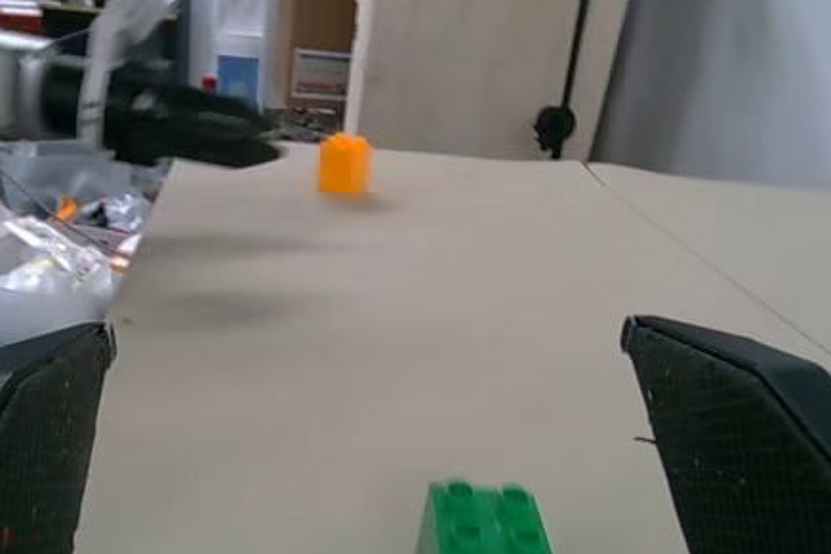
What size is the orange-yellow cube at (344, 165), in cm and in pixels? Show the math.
Physical size ≈ 4.6 cm
Opposite edges: (344, 134), (344, 193)
Apparent size = 193 − 134 = 59 px
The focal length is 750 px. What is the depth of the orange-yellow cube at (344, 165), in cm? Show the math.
Depth = focal length × physical size / apparent size = 750 × 4.6 / 59 = 58.5 cm
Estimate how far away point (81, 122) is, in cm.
40.8
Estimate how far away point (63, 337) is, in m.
0.090
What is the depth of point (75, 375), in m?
0.089
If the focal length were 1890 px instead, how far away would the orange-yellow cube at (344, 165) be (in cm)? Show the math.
Depth = focal length × physical size / apparent size = 1890 × 4.6 / 59 = 147.4 cm
